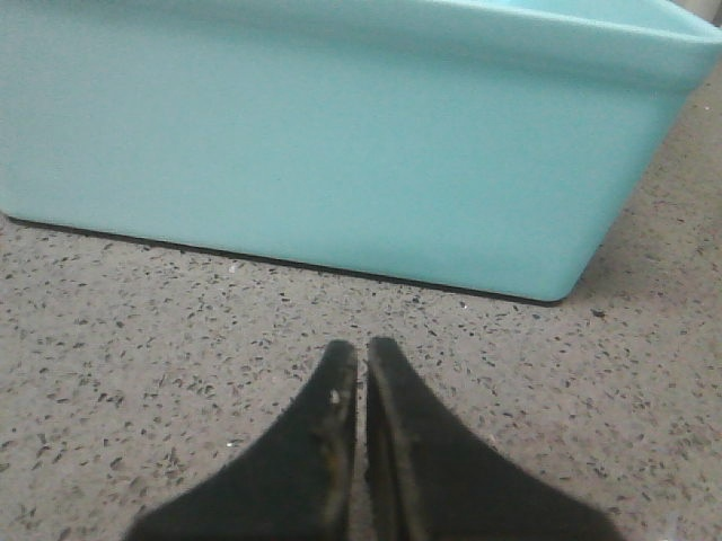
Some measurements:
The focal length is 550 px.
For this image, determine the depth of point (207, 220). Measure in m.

It's about 0.206 metres away.

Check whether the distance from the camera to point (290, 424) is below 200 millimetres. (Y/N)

Y

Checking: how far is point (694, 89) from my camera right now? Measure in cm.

That's 15.8 centimetres.

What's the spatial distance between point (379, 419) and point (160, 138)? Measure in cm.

~12.9 centimetres

